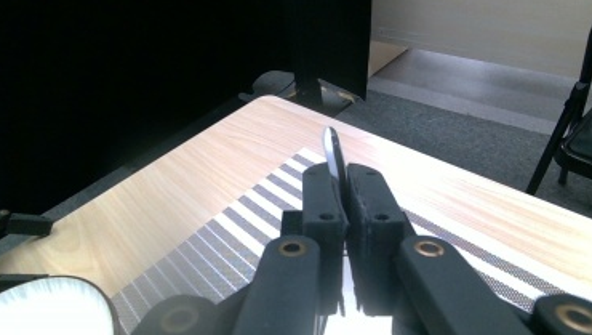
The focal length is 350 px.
Q: what depth is pixel (50,204) at
A: Estimated at 1.27m.
Q: Tell me if pixel (223,250) is nearer to the camera than 0.2m.
A: no
Q: Guess how far pixel (479,132) is from the lens.
A: Estimated at 1.41m.
Q: Can you estimate how far pixel (279,61) is from pixel (223,250)?
A: Best guess: 1.45m.
